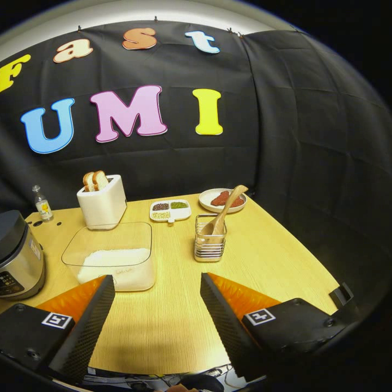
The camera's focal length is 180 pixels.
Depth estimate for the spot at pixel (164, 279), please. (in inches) 14
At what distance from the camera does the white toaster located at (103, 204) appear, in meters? 0.51
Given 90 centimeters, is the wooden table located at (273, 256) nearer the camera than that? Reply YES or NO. YES
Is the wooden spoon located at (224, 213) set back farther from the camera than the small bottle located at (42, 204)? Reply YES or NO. NO
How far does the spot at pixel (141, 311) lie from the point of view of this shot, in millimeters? 263
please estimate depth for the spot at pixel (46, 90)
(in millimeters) 472
